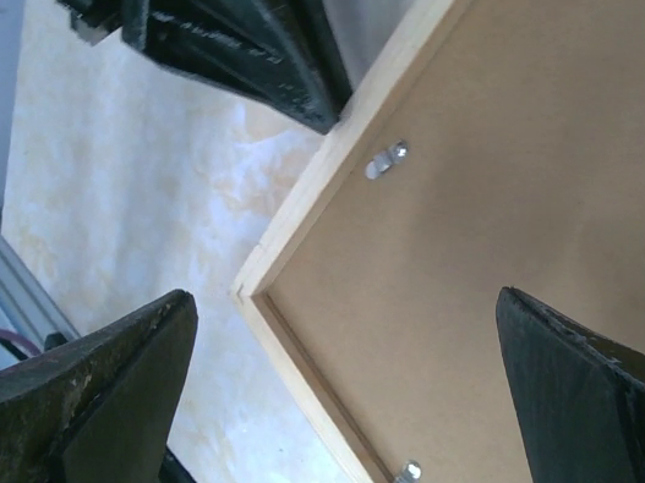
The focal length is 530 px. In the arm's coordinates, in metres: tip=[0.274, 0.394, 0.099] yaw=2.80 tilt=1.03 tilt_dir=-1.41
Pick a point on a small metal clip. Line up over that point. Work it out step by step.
Small metal clip: at (391, 157)
Where the gripper would land: (473, 276)
Error right in the image: about -0.035 m
Error up in the image: about 0.049 m
Image right, in the arm's axes = (cos(yaw), sin(yaw)) = (cos(2.80), sin(2.80)) = (-0.942, 0.335)
Image up, in the arm's axes = (-sin(yaw), cos(yaw)) = (-0.335, -0.942)
Move = error right * image right + error up * image up = -0.035 * (-0.942, 0.335) + 0.049 * (-0.335, -0.942) = (0.017, -0.058) m
New position = tip + move = (0.274, 0.394) + (0.017, -0.058) = (0.291, 0.336) m
Length of the move = sqrt(0.017^2 + (-0.058)^2) = 0.060 m
Lined up already (within 0.02 m)? 0.060 >= 0.02, so no
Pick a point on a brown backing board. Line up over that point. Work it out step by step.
Brown backing board: at (635, 114)
Where the gripper would land: (473, 276)
Error right in the image: about 0.059 m
Error up in the image: about 0.058 m
Image right, in the arm's axes = (cos(yaw), sin(yaw)) = (cos(2.80), sin(2.80)) = (-0.942, 0.335)
Image up, in the arm's axes = (-sin(yaw), cos(yaw)) = (-0.335, -0.942)
Move = error right * image right + error up * image up = 0.059 * (-0.942, 0.335) + 0.058 * (-0.335, -0.942) = (-0.075, -0.035) m
New position = tip + move = (0.274, 0.394) + (-0.075, -0.035) = (0.199, 0.359) m
Length of the move = sqrt((-0.075)^2 + (-0.035)^2) = 0.083 m
Lined up already (within 0.02 m)? 0.083 >= 0.02, so no
